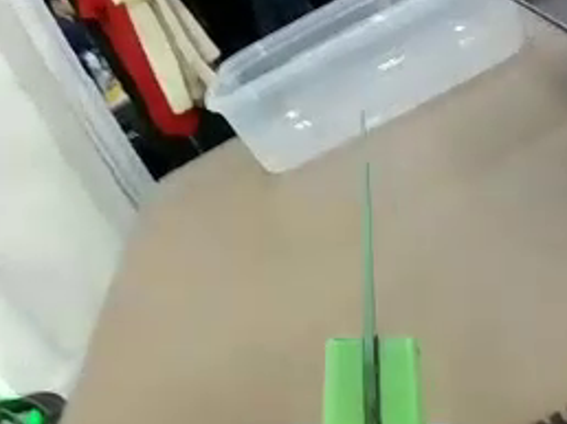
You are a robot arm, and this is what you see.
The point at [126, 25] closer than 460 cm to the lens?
yes
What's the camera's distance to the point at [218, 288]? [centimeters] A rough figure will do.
about 65 cm
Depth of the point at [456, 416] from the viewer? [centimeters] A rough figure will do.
about 36 cm
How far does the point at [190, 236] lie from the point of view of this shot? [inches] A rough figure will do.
about 31 in
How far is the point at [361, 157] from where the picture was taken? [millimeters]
about 742 mm
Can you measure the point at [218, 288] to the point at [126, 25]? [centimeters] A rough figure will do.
about 160 cm
